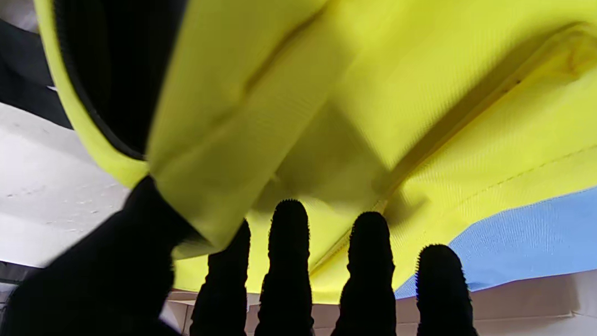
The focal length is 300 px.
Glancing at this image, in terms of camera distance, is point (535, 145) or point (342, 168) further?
point (342, 168)

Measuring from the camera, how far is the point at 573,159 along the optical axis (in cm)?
10.9

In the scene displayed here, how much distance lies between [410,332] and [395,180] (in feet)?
1.496

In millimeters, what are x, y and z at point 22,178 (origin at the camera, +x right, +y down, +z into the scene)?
(-261, 9, 281)

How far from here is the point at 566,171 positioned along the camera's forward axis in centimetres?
11.2

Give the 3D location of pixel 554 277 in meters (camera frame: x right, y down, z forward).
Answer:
(0.364, 0.156, 0.425)

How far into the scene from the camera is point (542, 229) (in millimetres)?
161

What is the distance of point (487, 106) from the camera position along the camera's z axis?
4.18 inches

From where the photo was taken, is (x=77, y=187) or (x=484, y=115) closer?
(x=484, y=115)

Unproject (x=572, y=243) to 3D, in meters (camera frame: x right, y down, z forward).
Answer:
(0.153, 0.042, 0.167)

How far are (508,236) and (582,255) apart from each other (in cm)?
4.7

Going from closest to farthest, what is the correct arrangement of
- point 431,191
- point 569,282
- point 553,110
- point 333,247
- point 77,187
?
1. point 553,110
2. point 431,191
3. point 333,247
4. point 77,187
5. point 569,282

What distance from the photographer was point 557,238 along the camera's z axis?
0.544 feet

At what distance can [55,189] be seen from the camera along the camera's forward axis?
0.982 ft

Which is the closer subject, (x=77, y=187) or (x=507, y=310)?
(x=77, y=187)

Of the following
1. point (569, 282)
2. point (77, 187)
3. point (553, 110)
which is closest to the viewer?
point (553, 110)

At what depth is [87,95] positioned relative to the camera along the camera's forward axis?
0.398 ft

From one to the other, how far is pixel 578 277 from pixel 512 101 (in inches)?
18.95

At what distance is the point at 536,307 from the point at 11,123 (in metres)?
0.617

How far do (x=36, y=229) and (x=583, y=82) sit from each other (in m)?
0.577

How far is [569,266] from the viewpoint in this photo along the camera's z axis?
0.189 meters

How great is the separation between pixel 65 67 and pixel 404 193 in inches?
5.73

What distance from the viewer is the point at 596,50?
8.5 centimetres
